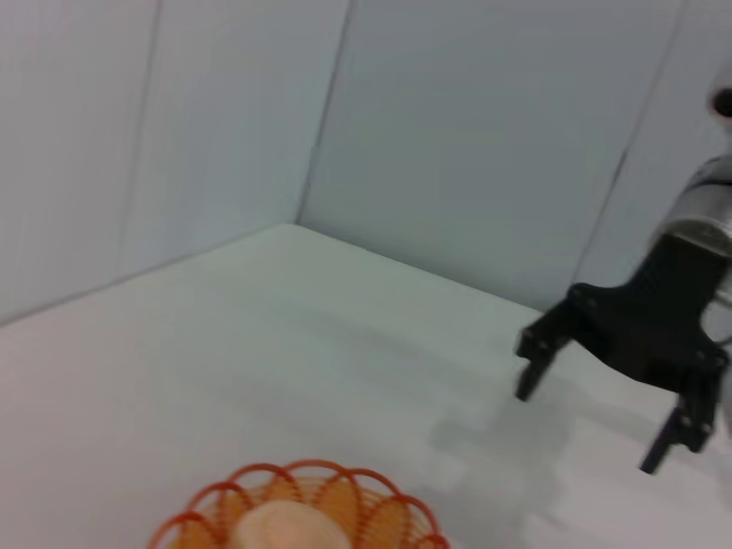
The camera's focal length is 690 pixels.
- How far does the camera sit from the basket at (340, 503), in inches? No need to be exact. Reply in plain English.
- The camera sees the basket at (340, 503) at a depth of 15 inches.
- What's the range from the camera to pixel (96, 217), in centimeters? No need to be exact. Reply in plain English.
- From the viewpoint of this photo, pixel (96, 217) is 59 centimeters away.
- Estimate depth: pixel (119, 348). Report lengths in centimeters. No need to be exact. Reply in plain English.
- Measured from the camera, pixel (119, 348) is 55 centimeters away.
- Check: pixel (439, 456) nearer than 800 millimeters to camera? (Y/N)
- Y
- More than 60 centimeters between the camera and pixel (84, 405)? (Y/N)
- N
